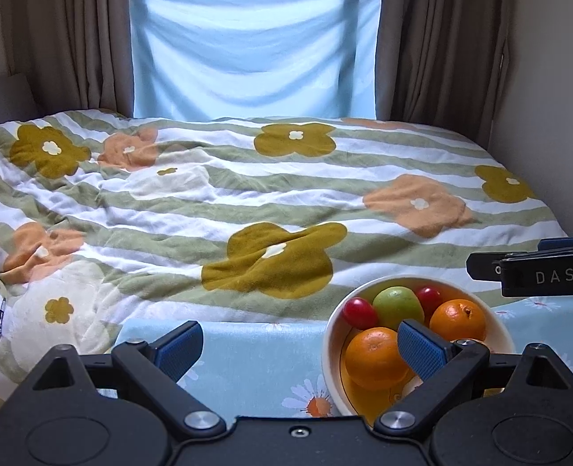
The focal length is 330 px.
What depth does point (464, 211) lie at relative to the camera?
0.79m

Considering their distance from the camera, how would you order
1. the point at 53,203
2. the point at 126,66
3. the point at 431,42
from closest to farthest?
the point at 53,203 < the point at 431,42 < the point at 126,66

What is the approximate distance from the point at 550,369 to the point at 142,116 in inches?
68.16

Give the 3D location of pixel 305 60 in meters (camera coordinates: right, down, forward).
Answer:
(0.078, -0.778, 1.356)

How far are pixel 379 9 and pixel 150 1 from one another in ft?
3.33

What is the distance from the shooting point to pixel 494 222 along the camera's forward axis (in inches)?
29.73

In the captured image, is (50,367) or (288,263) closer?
(50,367)

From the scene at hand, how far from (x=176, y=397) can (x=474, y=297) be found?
34.4 cm

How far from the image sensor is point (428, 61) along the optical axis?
1.18m

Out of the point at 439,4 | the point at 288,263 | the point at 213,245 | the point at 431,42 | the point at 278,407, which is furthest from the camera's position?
the point at 431,42

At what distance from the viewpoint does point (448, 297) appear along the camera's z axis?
335mm

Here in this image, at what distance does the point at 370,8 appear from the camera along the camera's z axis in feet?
3.91

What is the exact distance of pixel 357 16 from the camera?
4.006 ft

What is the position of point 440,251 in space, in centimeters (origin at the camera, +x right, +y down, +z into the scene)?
(34.5, 3.9, 68.9)

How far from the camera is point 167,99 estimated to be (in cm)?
143.3

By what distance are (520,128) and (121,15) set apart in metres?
1.73

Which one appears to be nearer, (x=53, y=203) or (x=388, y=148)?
(x=53, y=203)

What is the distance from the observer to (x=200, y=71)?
4.476 feet

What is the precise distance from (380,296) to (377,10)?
55.49 inches

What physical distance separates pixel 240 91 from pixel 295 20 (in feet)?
1.37

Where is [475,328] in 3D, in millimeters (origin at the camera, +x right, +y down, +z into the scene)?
(181, 90, 272)

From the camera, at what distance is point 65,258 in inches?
26.65

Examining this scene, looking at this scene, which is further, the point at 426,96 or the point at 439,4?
the point at 426,96
